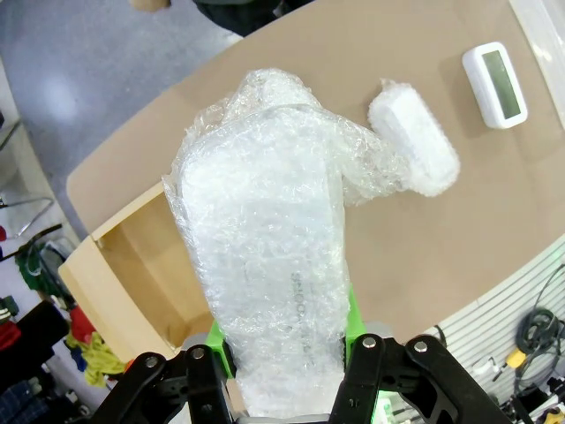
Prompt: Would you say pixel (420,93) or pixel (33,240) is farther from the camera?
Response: Pixel (33,240).

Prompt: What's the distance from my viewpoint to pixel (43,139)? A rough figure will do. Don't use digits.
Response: Fifty-five inches.

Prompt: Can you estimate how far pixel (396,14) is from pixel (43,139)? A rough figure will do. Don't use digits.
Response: Seventy-one inches.

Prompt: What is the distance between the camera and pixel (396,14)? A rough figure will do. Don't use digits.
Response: Sixteen inches.

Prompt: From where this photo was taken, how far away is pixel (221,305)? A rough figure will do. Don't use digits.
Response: Four inches.

